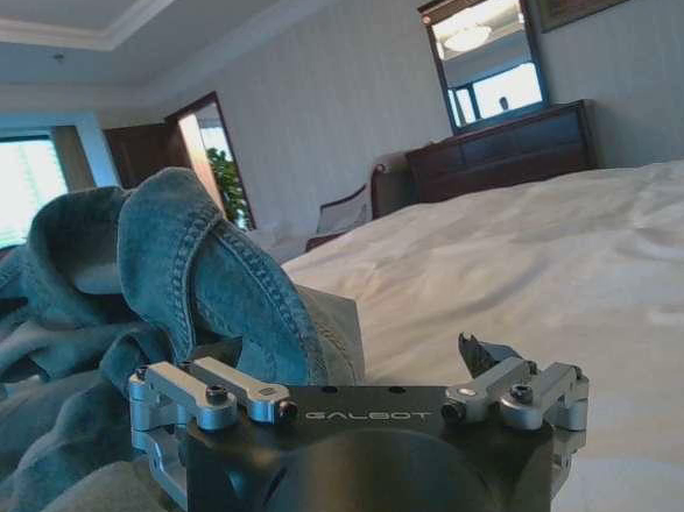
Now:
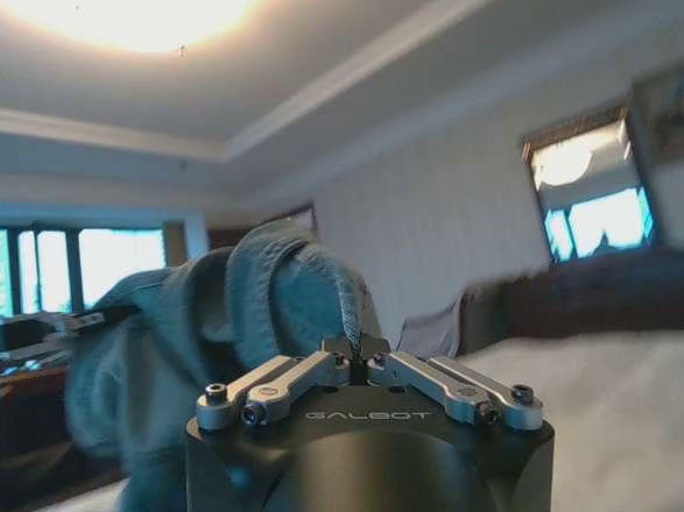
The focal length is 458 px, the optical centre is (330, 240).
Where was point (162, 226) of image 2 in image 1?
[50, 133]
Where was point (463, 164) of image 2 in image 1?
[366, 39]
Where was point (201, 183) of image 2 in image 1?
[86, 78]
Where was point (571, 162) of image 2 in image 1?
[469, 31]
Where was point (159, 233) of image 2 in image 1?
[47, 141]
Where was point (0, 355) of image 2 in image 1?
out of view
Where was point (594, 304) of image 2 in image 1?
[490, 168]
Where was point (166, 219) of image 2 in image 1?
[52, 124]
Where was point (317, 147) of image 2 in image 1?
[212, 28]
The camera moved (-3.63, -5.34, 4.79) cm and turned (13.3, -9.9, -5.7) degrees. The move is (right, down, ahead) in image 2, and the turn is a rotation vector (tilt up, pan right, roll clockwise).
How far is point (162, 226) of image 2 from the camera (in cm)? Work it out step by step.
Same point in image 1: (50, 133)
Lens distortion: small
Corrected for the turn = (50, 133) rotated by (-13.3, 9.9, 5.7) degrees = (161, 225)
Shift in x = 161 − 162 = -1 px, too small to triangulate
Depth by eye ≈ 544.5 cm
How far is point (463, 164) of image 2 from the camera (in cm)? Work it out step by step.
Same point in image 1: (366, 39)
Lens distortion: small
Corrected for the turn = (366, 39) rotated by (-13.3, 9.9, 5.7) degrees = (456, 160)
Shift in x = 456 − 463 = -7 px, too small to triangulate
Depth by eye ≈ 384.9 cm
